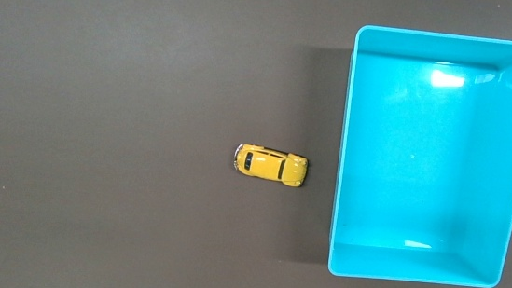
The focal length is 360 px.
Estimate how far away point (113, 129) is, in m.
0.548
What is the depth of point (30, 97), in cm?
53.6
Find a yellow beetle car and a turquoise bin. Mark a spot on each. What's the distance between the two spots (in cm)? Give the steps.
Yellow beetle car: pixel (256, 160), depth ≈ 53.1 cm
Turquoise bin: pixel (444, 106), depth ≈ 54.3 cm
Difference in the image plane ≈ 29.5 cm
Depth difference = 54.3 - 53.1 = 1.2 cm
Straight-line distance = √(difference in the image plane² + depth difference²) = √(29.5² + 1.2²) = 29.5 cm
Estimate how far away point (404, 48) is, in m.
0.494
